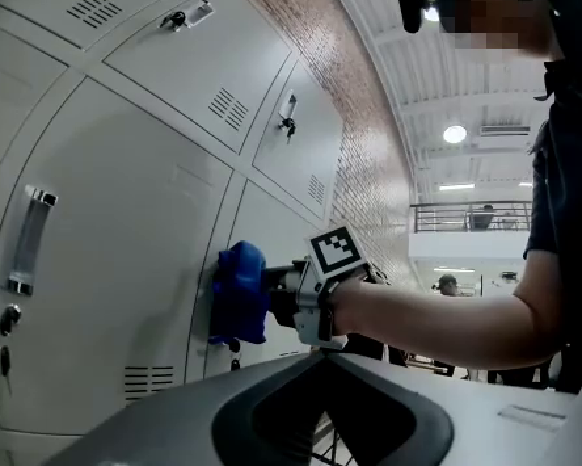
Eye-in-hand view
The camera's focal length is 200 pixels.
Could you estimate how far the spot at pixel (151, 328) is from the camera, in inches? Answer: Approx. 8.4 inches.
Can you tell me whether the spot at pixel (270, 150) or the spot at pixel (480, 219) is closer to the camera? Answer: The spot at pixel (270, 150).
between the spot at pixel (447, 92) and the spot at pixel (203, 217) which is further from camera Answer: The spot at pixel (447, 92).
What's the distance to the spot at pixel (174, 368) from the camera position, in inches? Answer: Approx. 8.8 inches.
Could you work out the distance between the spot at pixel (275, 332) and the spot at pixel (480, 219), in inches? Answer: Approx. 218.7 inches.
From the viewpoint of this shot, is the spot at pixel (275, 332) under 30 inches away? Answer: Yes.
